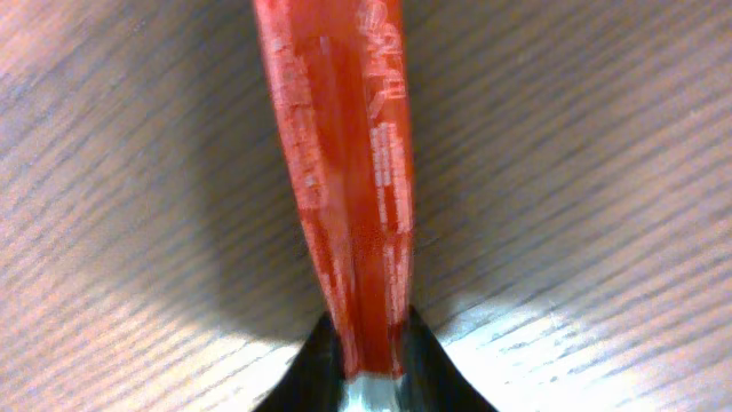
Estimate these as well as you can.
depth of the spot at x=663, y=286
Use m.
Maybe 0.092 m.
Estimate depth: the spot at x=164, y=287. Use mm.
Its depth is about 97 mm.
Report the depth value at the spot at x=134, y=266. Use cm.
Its depth is about 9.6 cm.
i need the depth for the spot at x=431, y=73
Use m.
Roughly 0.082 m from the viewpoint.
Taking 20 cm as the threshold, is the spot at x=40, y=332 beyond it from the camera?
No.
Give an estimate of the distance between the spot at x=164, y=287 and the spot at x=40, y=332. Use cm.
Just about 4.0 cm.
